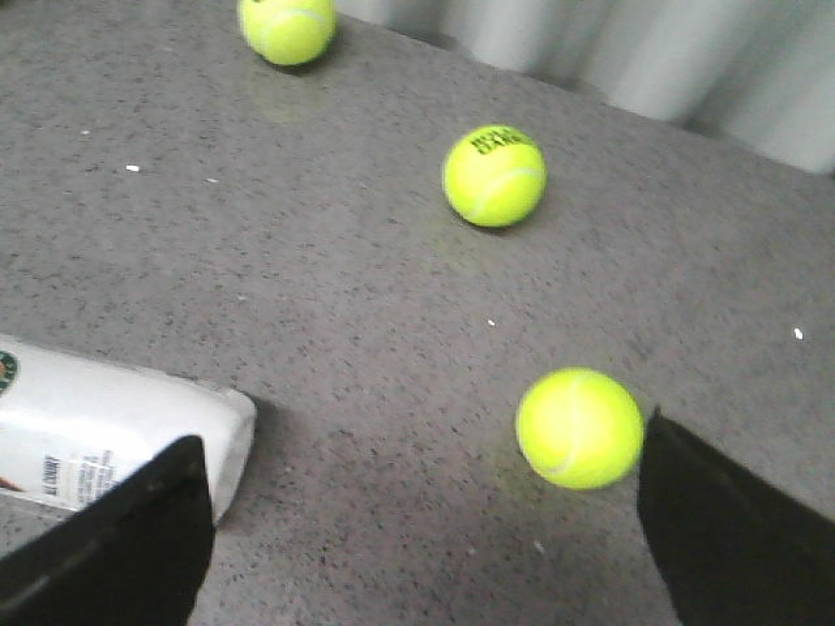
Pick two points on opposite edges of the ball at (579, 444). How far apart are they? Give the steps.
Actual size ≈ 6.6 cm
Edges: (579, 367), (579, 489)
Size in pixels = 489 - 367 = 122 px
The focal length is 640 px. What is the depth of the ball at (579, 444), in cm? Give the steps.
Distance from the camera = focal length · actual size / size in pixels = 640 · 6.6 / 122 = 34.6 cm
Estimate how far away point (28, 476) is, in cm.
28.6
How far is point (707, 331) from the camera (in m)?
0.45
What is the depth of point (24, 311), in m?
0.39
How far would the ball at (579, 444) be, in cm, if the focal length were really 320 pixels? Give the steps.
Distance from the camera = focal length · actual size / size in pixels = 320 · 6.6 / 122 = 17.3 cm
